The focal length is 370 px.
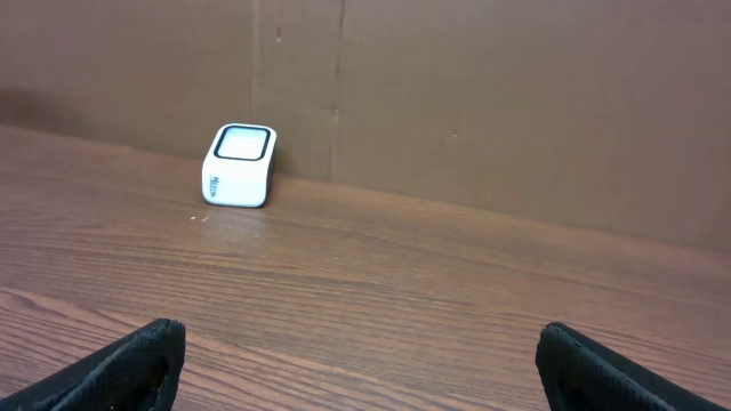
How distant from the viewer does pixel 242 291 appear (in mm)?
375

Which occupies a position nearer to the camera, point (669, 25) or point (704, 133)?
point (669, 25)

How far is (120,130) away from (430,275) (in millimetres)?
654

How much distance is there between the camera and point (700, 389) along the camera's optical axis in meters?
0.327

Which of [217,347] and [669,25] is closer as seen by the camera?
[217,347]

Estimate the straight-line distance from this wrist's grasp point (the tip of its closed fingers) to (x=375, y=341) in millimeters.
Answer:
256

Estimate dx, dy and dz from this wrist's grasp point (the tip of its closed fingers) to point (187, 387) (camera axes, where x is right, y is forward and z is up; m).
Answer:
(-0.130, 0.179, -0.102)

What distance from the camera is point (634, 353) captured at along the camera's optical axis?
1.173 feet

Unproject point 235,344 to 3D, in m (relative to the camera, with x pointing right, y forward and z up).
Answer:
(-0.108, 0.315, -0.119)

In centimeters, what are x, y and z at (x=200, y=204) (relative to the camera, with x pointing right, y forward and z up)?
(-23.2, 53.0, -0.1)

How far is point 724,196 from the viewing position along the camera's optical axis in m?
0.547

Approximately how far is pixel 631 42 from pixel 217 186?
60.0 centimetres

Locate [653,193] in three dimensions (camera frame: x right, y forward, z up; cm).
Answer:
(44.7, 56.3, 1.7)

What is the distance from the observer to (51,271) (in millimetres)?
370

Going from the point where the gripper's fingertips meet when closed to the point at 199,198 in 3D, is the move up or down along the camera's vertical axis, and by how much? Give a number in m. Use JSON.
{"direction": "up", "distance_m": 0.044}

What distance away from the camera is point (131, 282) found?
369 mm

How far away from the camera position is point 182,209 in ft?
1.685

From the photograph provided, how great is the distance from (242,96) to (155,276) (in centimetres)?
36.0

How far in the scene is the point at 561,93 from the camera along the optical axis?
0.534 meters

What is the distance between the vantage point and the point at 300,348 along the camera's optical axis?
319 millimetres

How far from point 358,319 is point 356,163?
1.084 feet

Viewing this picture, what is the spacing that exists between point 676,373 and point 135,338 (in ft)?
1.465

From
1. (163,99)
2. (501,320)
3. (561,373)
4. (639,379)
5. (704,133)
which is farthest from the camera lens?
(163,99)

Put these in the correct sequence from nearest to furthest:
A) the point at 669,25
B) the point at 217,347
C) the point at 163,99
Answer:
the point at 217,347
the point at 669,25
the point at 163,99

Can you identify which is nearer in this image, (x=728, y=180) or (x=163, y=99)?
(x=728, y=180)

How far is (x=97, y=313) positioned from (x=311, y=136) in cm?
40.1

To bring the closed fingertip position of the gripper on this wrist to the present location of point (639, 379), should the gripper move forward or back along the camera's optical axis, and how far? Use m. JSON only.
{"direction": "back", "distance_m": 0.031}
